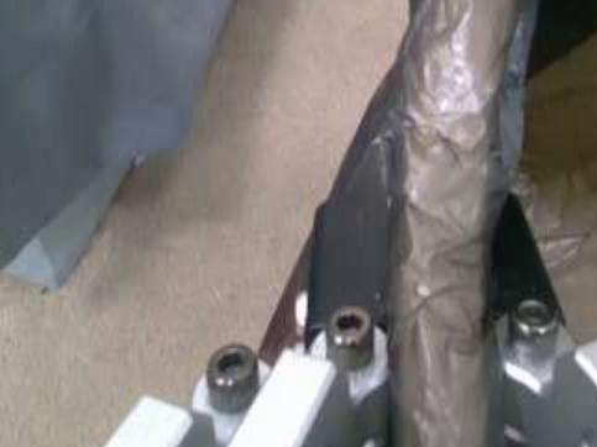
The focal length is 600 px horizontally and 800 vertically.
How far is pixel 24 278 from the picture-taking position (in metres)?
0.51

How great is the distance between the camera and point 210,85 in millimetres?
617

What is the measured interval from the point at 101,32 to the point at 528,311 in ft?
0.94

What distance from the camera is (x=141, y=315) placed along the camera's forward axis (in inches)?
19.72

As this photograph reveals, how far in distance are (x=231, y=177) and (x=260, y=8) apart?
18.4cm

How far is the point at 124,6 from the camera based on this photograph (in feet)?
1.11

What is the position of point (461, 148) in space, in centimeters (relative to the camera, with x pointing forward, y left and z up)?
(10.2, -2.8, 1.0)

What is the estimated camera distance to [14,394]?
46.7cm

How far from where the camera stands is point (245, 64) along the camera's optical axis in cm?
63.1

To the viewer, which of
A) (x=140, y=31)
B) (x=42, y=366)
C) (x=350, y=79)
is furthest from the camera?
(x=350, y=79)

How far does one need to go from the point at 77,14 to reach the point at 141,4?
1.84 inches

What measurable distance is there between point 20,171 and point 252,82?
307mm

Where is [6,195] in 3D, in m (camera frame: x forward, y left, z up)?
(0.341, 0.157, 0.012)

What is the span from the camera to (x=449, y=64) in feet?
0.34

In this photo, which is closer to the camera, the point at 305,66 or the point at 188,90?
the point at 188,90

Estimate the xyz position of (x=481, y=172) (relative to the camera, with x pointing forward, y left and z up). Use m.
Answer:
(0.101, -0.032, 0.007)

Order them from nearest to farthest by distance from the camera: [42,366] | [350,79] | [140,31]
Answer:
[140,31], [42,366], [350,79]

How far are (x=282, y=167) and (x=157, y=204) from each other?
0.12m

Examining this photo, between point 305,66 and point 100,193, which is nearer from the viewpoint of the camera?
point 100,193

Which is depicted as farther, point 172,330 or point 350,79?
point 350,79

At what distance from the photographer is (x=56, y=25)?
312 mm

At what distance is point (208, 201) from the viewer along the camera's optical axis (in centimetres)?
55.3

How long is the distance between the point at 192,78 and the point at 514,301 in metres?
0.35
